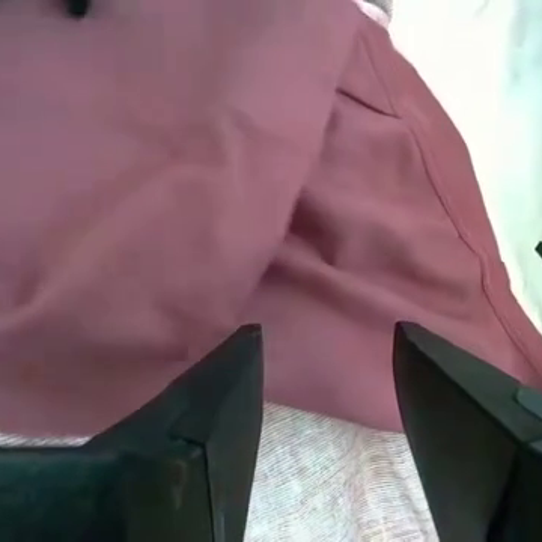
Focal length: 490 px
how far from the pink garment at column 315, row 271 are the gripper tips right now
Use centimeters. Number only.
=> 3.9
